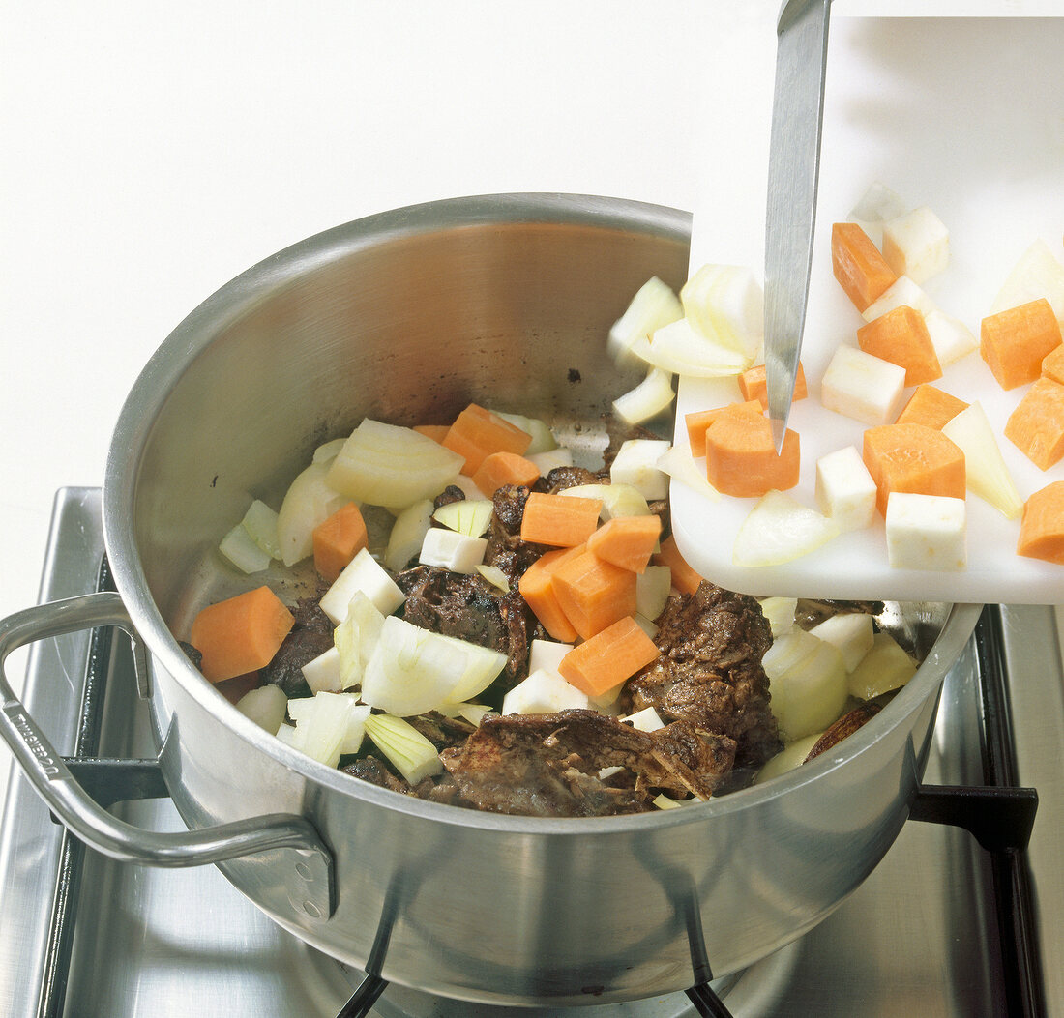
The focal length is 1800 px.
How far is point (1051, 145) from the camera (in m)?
0.52
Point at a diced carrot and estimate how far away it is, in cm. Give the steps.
Pixel: (240, 633)
Edges: (200, 663), (283, 605)
Apparent size = √((283 - 200)² + (663 - 605)²) = 101 px
Physical size ≈ 2.8 cm
Distance = focal length × physical size / apparent size = 1800 × 2.8 / 101 = 49.9 cm
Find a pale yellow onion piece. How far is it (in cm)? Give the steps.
Pixel: (392, 466)
Edges: (331, 465), (460, 467)
Apparent size = √((460 - 331)² + (467 - 465)²) = 129 px
Physical size ≈ 3.9 cm
Distance = focal length × physical size / apparent size = 1800 × 3.9 / 129 = 54.4 cm
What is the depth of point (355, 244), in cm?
51.4
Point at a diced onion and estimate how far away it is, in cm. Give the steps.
Pixel: (425, 669)
Edges: (363, 674), (504, 664)
Apparent size = √((504 - 363)² + (674 - 664)²) = 141 px
Physical size ≈ 3.7 cm
Distance = focal length × physical size / apparent size = 1800 × 3.7 / 141 = 47.2 cm
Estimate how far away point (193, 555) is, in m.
0.52
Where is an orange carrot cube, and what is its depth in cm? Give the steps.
Pixel: (913, 462)
Edges: (864, 450), (964, 474)
Apparent size = √((964 - 864)² + (474 - 450)²) = 103 px
Physical size ≈ 2.5 cm
Distance = focal length × physical size / apparent size = 1800 × 2.5 / 103 = 43.7 cm
